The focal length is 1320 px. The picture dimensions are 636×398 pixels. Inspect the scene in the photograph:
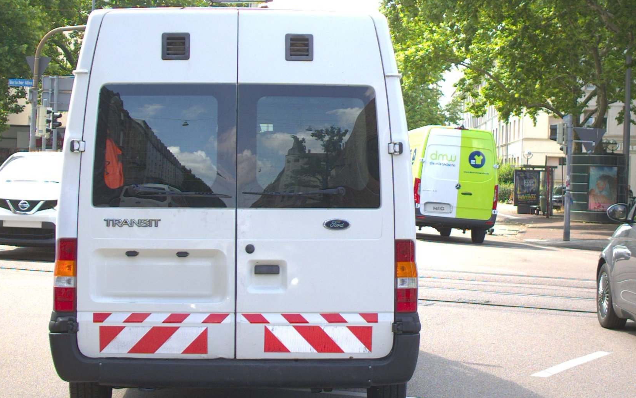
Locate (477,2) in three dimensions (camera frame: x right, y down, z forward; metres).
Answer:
(5.17, -6.35, 42.99)

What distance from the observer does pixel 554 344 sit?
11.3 metres

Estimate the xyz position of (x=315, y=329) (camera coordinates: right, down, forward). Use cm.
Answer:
(-1, 66, 677)

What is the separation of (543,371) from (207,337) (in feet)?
12.9

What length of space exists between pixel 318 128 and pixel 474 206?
20.4m

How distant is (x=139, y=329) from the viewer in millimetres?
6721

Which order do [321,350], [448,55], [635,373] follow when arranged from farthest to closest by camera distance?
[448,55] > [635,373] > [321,350]

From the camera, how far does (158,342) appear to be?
6720 mm

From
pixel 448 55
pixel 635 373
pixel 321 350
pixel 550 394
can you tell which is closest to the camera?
pixel 321 350

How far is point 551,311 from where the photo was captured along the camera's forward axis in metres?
13.9

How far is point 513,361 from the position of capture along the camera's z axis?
10.3 m

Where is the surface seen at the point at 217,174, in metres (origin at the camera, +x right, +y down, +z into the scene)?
(-0.70, -0.17, 9.25)

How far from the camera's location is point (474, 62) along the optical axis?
204ft

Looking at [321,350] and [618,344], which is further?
[618,344]

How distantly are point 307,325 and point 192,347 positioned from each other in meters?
0.60

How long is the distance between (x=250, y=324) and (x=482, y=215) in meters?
23.1

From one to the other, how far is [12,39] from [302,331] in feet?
167

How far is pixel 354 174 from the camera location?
367 inches

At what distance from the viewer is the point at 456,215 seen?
29429 mm

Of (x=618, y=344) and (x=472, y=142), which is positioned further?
(x=472, y=142)

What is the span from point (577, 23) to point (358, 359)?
4713cm

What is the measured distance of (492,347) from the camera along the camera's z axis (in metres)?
11.0

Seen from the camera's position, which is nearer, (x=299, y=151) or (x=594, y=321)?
(x=299, y=151)
